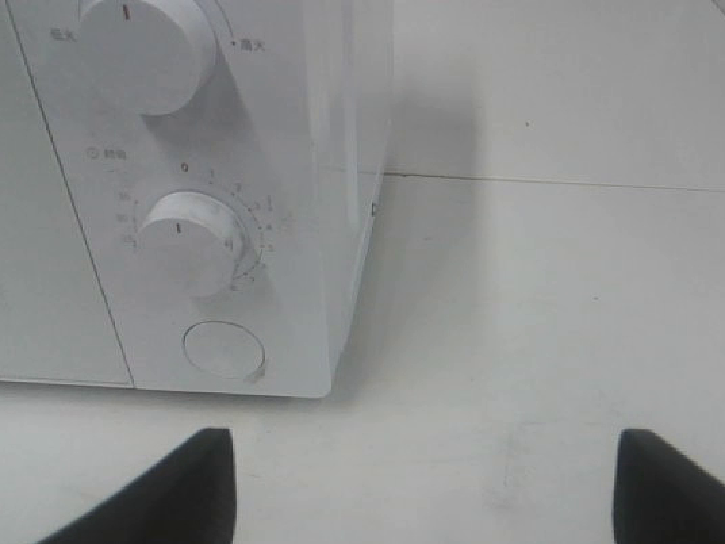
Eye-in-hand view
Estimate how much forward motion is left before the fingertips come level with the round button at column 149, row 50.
11.9 cm

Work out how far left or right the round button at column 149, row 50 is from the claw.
8.2 cm to the left

